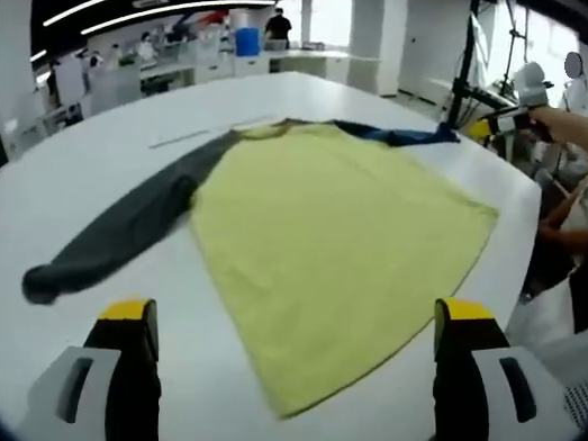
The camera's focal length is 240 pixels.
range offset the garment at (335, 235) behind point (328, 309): 0.061 metres
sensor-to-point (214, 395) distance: 0.128 metres
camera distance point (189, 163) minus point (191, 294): 0.146 metres
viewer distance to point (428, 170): 0.355 metres
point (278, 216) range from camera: 0.262 metres
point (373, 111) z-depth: 0.584 metres
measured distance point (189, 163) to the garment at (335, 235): 0.244 metres
